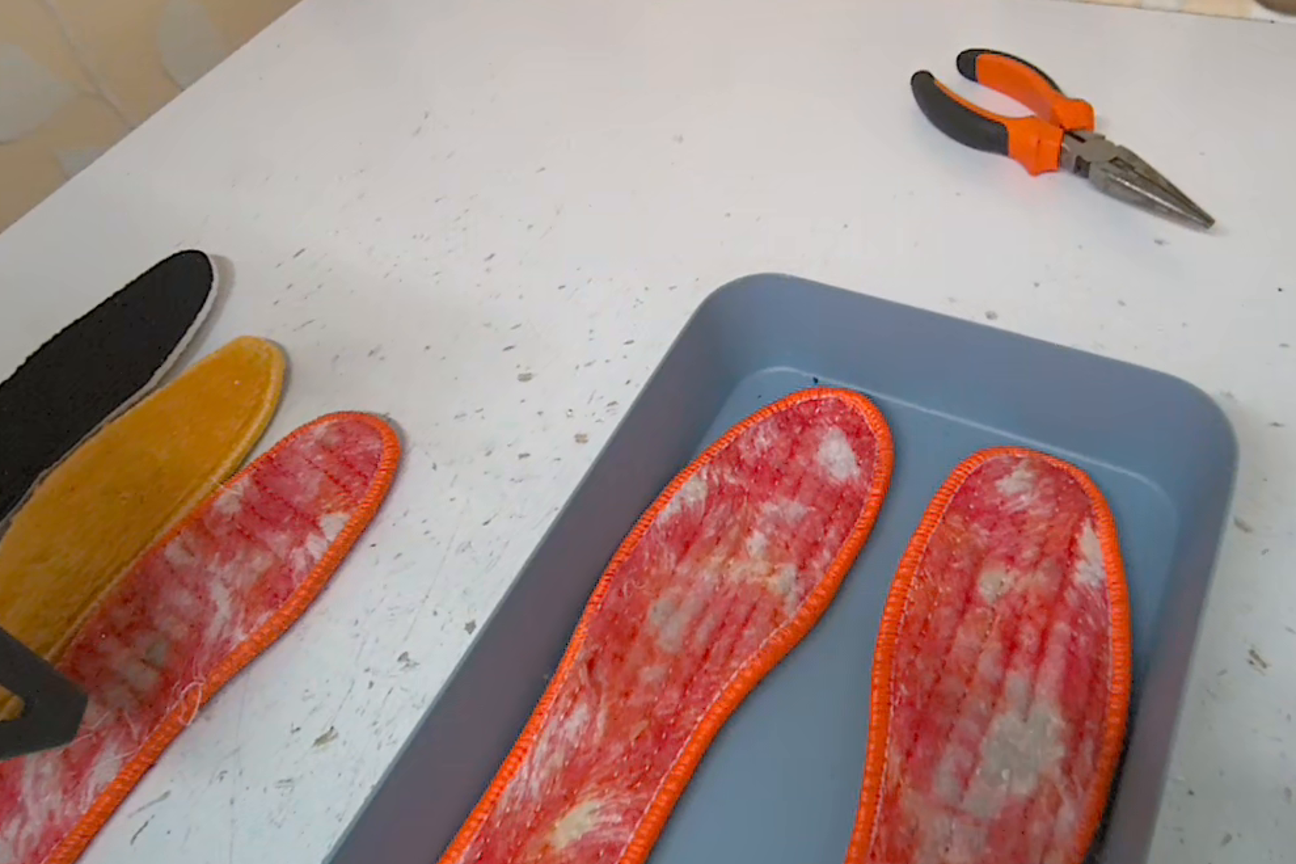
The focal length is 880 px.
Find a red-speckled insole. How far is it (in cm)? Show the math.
Pixel: (722, 581)
Endpoints: (554, 674), (696, 764)
Span in the image = sqrt((696 - 554)^2 + (764 - 674)^2) = 168 px
True span: about 5.5 cm
Depth = focal length * true span / span in the image = 880 * 5.5 / 168 = 28.8 cm
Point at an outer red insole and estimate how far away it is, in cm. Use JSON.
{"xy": [241, 565], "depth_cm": 33.7}
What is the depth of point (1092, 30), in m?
0.476
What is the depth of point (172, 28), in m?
0.633
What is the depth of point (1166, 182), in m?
0.373
